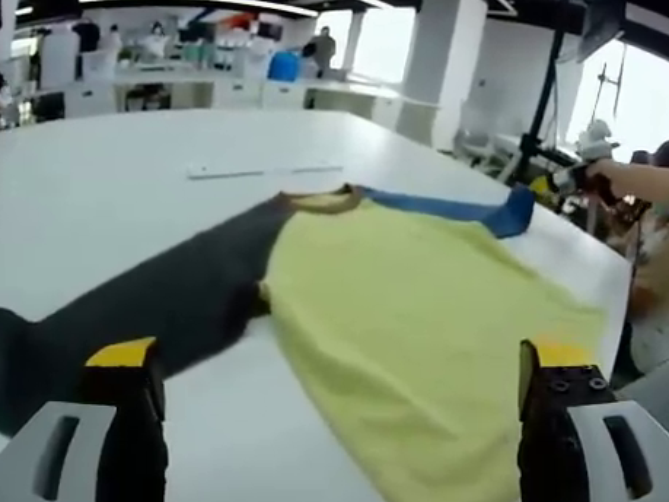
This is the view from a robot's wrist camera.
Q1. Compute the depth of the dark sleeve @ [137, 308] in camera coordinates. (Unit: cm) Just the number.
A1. 21.9

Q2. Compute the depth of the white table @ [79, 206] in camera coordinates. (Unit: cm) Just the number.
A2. 31.2

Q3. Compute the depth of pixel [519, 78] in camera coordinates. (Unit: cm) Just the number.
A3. 369.8

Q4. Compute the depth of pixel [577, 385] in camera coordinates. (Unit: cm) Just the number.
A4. 6.6

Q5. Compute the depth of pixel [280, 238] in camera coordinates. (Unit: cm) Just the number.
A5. 34.4

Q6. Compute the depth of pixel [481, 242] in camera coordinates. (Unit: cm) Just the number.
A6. 40.8

